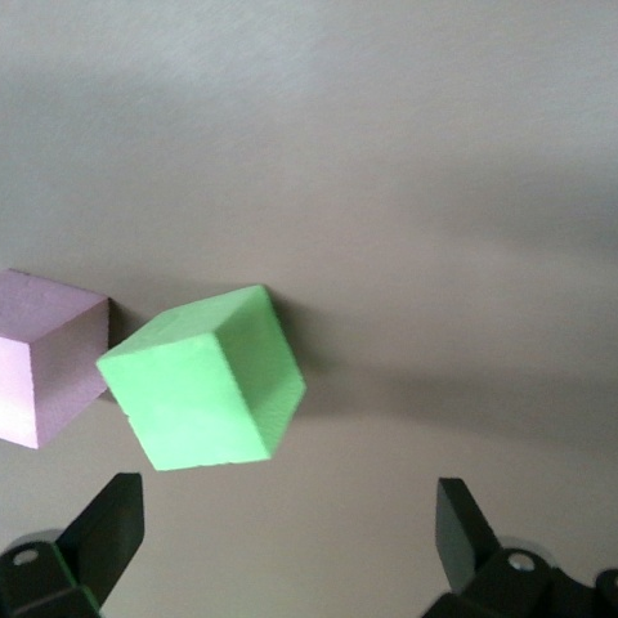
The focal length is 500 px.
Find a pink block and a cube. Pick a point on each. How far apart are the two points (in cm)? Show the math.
Pink block: pixel (7, 346), depth: about 21.7 cm
Cube: pixel (207, 386), depth: about 20.1 cm
Gap across the image: about 9.3 cm
Depth gap = 21.7 - 20.1 = 1.6 cm
Straight-line distance = sqrt(gap across the image^2 + depth gap^2) = sqrt(9.3^2 + 1.6^2) = 9.4 cm
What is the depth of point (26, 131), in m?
0.238
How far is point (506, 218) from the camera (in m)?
0.212
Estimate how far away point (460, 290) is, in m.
0.228
